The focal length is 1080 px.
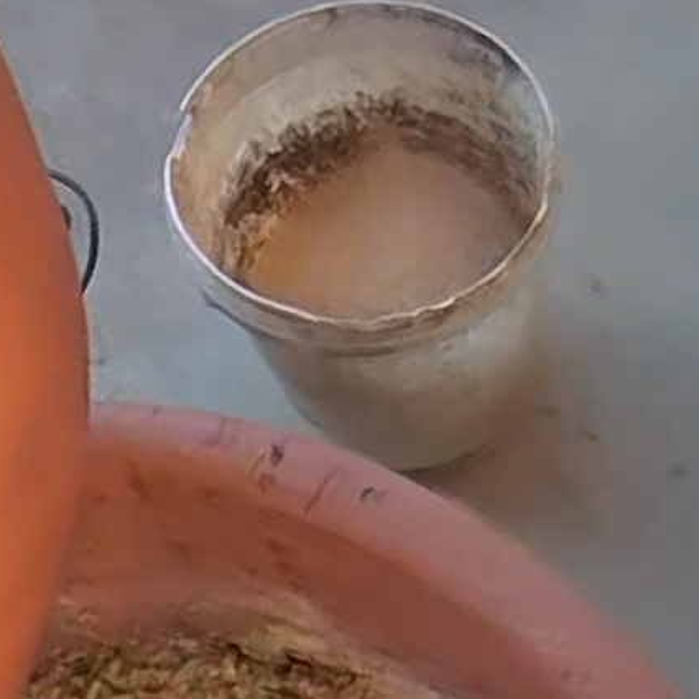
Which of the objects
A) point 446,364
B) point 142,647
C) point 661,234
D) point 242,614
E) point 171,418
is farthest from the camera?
point 661,234

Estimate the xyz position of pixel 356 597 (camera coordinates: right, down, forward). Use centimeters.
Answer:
(0.3, 9.4, 40.5)

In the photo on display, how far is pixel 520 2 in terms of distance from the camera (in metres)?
1.264

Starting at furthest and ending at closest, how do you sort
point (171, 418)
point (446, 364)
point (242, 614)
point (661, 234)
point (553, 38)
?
point (553, 38)
point (661, 234)
point (446, 364)
point (242, 614)
point (171, 418)

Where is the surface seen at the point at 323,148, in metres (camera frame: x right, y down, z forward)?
(-0.023, -0.186, 1.011)

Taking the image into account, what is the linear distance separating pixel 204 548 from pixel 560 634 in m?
0.156

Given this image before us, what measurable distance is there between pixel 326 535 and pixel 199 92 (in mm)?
590

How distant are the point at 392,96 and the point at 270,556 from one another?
2.108 feet

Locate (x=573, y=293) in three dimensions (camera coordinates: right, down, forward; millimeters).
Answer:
(234, -59, 1110)

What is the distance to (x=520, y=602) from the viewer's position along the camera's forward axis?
328 millimetres

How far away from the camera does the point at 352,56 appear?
0.935 meters

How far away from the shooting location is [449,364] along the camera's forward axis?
83.7 cm

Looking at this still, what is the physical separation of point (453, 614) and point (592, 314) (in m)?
0.794

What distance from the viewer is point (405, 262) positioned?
3.333 feet

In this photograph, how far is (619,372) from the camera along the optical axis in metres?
1.067

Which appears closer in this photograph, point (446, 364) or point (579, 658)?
point (579, 658)

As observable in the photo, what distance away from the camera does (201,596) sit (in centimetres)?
47.3

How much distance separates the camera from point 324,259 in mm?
1028

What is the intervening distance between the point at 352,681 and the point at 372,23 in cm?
59.2

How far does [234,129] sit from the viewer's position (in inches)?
36.44

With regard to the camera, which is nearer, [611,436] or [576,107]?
[611,436]

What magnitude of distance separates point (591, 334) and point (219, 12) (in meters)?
0.692

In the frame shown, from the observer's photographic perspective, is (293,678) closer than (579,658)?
No
